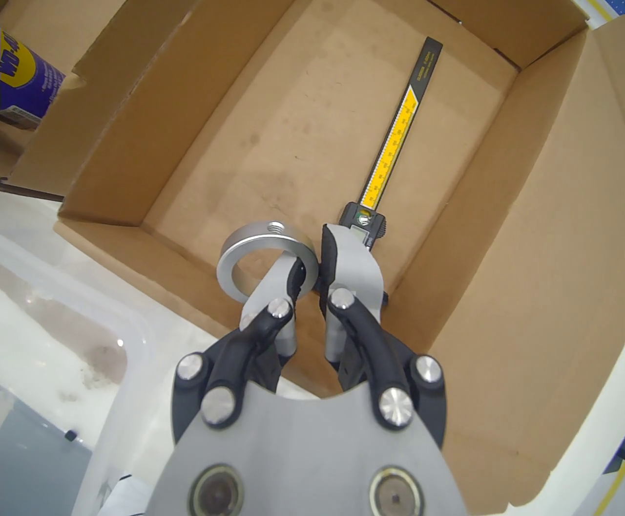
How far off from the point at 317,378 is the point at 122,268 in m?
0.117

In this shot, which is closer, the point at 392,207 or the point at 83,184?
the point at 83,184

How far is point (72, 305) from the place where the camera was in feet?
0.287

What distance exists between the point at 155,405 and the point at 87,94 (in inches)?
8.94

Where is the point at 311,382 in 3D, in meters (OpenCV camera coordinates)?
(0.000, 0.071, 0.123)

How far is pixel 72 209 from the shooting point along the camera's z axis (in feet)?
0.395

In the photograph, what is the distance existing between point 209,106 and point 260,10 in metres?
0.079

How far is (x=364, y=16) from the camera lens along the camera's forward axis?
19.0cm

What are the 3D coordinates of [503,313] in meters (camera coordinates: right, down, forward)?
(0.121, 0.041, 0.142)

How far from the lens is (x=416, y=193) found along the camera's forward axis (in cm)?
19.5

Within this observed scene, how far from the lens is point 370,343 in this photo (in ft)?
0.230

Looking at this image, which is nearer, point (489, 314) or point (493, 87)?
point (489, 314)

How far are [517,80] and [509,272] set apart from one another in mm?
190

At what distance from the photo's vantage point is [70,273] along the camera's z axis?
0.175 metres

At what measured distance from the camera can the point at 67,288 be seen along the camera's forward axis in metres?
0.088

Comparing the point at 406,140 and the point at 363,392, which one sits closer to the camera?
the point at 363,392

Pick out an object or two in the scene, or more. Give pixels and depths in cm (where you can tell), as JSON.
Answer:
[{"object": "yellow-scaled caliper", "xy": [394, 145], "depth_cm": 18.7}, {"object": "metal ring", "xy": [265, 231]}]

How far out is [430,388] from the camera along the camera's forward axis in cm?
6.4
